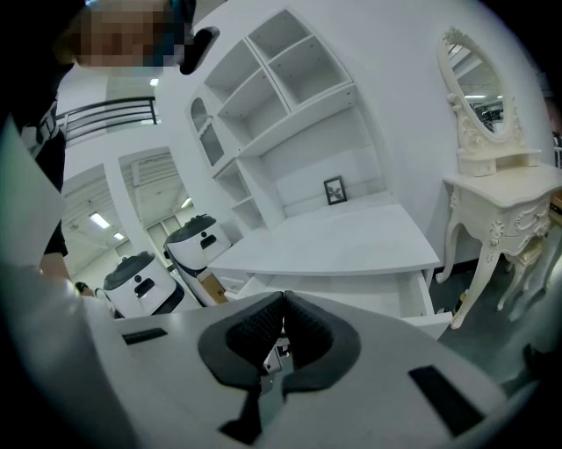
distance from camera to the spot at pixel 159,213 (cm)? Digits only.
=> 390.4
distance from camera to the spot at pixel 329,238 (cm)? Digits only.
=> 48.9
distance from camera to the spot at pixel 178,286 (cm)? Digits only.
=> 98.8
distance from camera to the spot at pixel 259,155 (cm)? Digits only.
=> 91.5
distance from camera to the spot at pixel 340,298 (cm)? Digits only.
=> 37.9
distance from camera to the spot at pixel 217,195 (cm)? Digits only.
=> 136.9
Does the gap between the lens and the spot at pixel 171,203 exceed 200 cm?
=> Yes
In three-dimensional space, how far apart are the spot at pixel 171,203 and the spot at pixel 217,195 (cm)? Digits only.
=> 417.5
